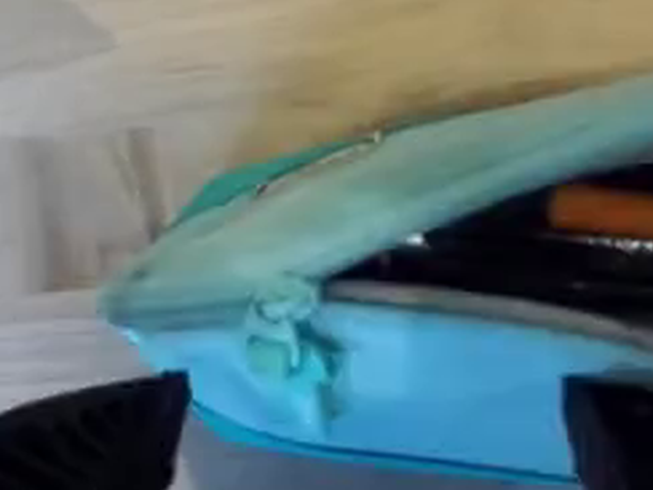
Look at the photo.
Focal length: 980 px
Operator: how far the point at x=566, y=293 from the point at x=643, y=228
[A] 41 mm
[B] 23 mm
Robot: B
Operator: Please report the distance between the lens and the point at x=440, y=36.
[A] 33 mm
[B] 274 mm
[C] 136 mm
[D] 67 mm
Robot: B
Operator: Say whether the point at x=531, y=354 sits closer to the lens than the point at x=566, y=293 does.
[A] Yes
[B] No
Robot: A
Operator: How far is the point at x=544, y=338 from where the picture was taken?
[A] 97 mm
[B] 187 mm
[C] 51 mm
Robot: B
